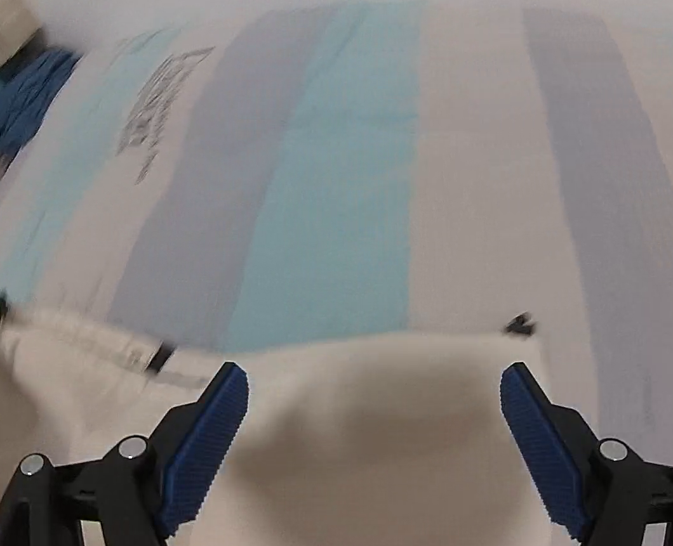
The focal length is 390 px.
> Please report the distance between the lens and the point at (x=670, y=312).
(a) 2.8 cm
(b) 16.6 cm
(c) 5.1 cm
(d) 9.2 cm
(b) 16.6 cm
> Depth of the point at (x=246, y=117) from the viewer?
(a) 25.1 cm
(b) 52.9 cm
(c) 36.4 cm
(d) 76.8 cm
(c) 36.4 cm
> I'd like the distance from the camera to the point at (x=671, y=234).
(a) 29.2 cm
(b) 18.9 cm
(b) 18.9 cm
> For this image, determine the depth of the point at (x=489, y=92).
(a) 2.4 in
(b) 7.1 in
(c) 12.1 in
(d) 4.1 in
(c) 12.1 in
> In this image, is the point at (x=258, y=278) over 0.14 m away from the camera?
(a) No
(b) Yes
(b) Yes
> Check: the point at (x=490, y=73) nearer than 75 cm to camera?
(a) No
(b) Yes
(b) Yes
